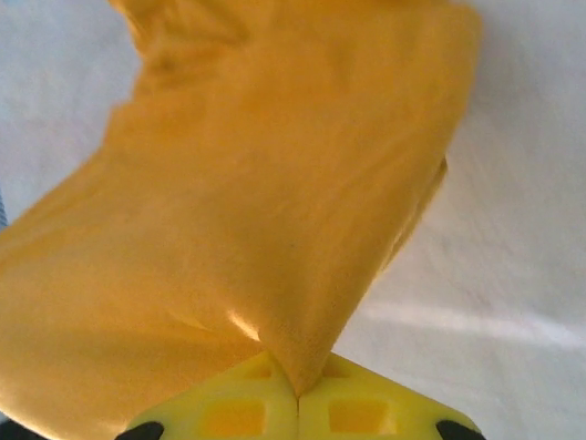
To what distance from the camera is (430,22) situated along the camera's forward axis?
0.198 m

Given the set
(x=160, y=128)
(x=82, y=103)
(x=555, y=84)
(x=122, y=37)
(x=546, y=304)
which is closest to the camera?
(x=555, y=84)

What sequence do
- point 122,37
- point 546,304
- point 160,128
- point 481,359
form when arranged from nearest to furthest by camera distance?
point 546,304
point 481,359
point 160,128
point 122,37

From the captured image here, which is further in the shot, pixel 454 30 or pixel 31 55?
pixel 31 55

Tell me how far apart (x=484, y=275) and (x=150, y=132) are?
0.223 m

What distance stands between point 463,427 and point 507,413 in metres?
0.197

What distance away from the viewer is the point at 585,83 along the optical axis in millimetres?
173

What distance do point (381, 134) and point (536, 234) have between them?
8.3cm

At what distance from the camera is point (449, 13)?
19.4cm

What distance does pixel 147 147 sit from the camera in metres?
0.283

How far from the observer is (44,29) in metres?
0.438

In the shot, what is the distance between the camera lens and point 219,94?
26.6 centimetres

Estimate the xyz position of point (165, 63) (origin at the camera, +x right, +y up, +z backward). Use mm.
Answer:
(-89, 109, -300)

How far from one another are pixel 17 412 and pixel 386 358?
0.195 meters

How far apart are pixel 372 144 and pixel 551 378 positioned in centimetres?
13.9

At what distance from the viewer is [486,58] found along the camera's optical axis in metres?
0.192

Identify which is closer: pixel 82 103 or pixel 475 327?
pixel 475 327

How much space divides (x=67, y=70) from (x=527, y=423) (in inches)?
18.61

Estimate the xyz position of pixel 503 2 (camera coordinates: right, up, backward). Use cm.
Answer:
(9.0, 9.3, -18.3)

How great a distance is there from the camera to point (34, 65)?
0.469 metres

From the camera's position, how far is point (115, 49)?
1.201ft

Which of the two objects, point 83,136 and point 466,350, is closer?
point 466,350

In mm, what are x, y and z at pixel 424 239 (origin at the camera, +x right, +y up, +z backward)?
(70, -10, -231)
